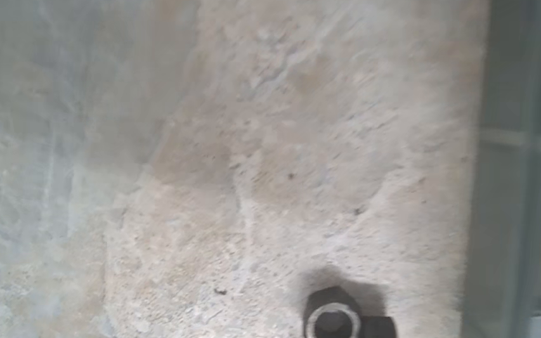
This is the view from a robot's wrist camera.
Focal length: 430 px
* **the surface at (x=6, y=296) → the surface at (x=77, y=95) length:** 7.2 centimeters
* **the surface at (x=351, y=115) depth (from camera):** 14.9 centimeters
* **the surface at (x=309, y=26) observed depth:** 14.6 centimeters
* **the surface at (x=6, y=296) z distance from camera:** 16.4 centimeters
